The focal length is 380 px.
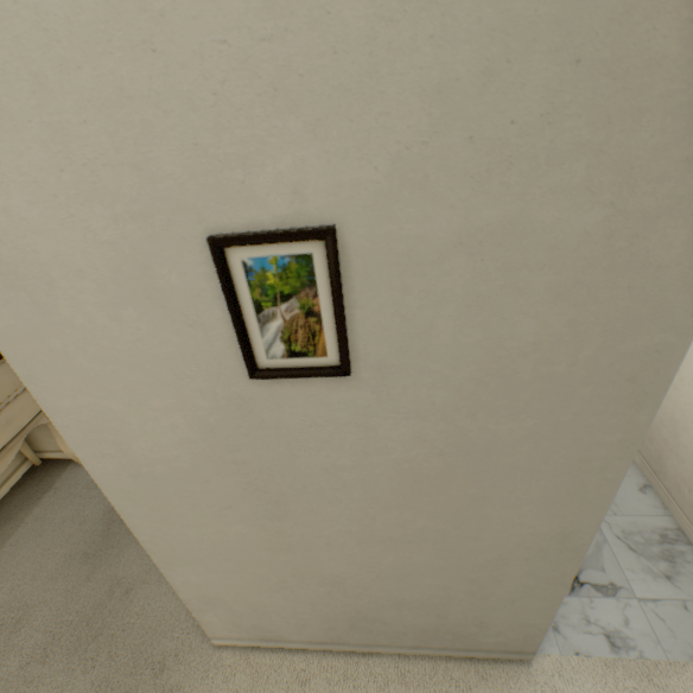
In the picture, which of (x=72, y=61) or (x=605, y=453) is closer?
(x=72, y=61)

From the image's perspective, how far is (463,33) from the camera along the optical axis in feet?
1.55

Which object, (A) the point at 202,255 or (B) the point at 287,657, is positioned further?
(B) the point at 287,657

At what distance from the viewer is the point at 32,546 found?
214cm

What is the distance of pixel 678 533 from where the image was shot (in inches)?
74.8

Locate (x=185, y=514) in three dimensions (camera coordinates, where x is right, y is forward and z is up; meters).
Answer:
(-0.47, 1.10, -0.49)

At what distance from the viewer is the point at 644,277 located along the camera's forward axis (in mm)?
627

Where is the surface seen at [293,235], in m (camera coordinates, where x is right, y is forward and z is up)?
(-0.08, 0.60, 0.18)

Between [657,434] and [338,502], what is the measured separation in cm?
199

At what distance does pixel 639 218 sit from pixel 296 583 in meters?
1.38

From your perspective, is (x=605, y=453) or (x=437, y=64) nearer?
(x=437, y=64)

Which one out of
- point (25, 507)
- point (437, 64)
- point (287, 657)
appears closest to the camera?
point (437, 64)

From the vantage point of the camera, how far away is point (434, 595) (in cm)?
128

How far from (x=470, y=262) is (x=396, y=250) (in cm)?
12

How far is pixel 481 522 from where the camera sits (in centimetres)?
103

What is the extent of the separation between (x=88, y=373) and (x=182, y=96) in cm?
60

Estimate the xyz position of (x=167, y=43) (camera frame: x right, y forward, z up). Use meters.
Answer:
(-0.23, 0.49, 0.39)

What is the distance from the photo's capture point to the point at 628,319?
671 millimetres

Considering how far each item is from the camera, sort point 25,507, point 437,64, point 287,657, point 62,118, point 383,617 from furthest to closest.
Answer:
point 25,507 > point 287,657 > point 383,617 > point 62,118 > point 437,64

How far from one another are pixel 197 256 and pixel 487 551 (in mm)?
1104

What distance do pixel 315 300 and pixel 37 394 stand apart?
71 cm

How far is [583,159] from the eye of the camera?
0.54 metres

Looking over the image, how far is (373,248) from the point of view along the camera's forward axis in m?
0.63
